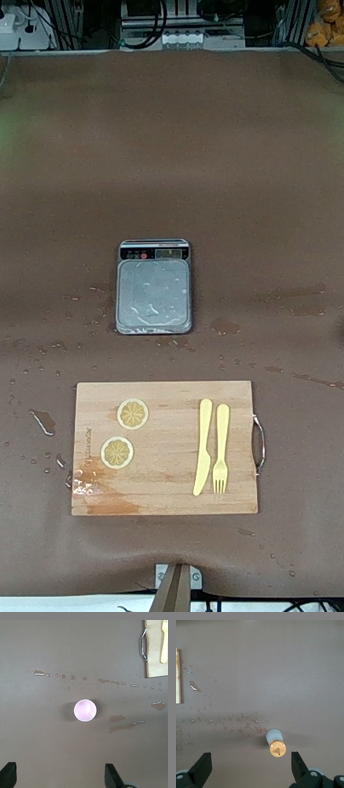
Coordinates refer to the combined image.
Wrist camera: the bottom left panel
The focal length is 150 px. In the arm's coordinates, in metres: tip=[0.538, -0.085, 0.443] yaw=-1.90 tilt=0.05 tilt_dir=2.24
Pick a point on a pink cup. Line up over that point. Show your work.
Pink cup: pixel (85, 710)
Going straight down, the gripper lands at: (70, 716)
Gap right in the picture ≈ 0.055 m
Gap up in the picture ≈ 0.024 m
Picture right, in the arm's axes = (cos(yaw), sin(yaw)) = (cos(-1.90), sin(-1.90)) = (-0.323, -0.946)
Picture up, in the arm's axes = (-sin(yaw), cos(yaw)) = (0.946, -0.323)
Move = gap right × picture right + gap up × picture up = 0.055 × (-0.323, -0.946) + 0.024 × (0.946, -0.323) = (0.005, -0.060) m
New position = tip + move = (0.538, -0.085) + (0.005, -0.060) = (0.543, -0.145) m
Length of the move = √(0.005² + (-0.060)²) = 0.060 m
Lined up before the move (within 0.02 m)? 0.060 ≥ 0.02, so no
